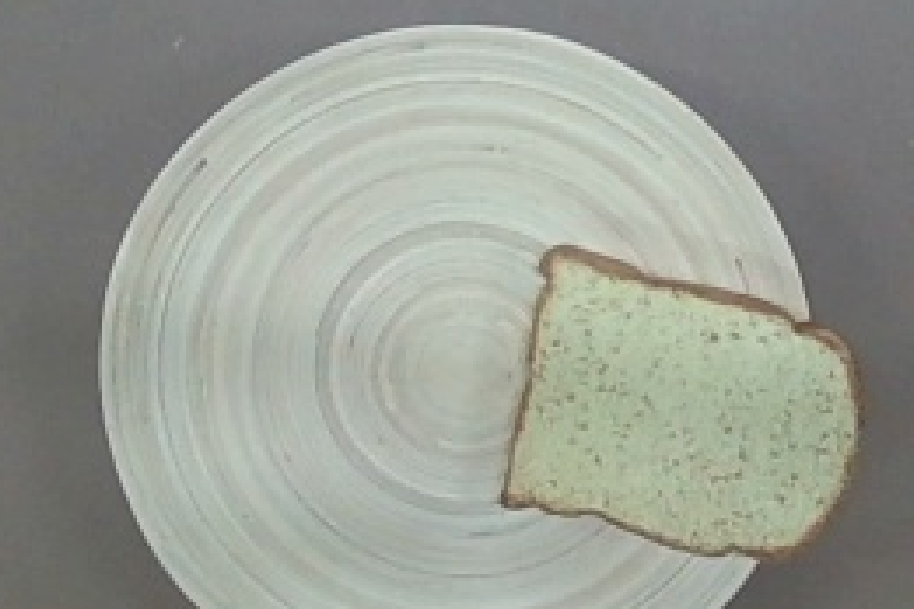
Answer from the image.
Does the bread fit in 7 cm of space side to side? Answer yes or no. no
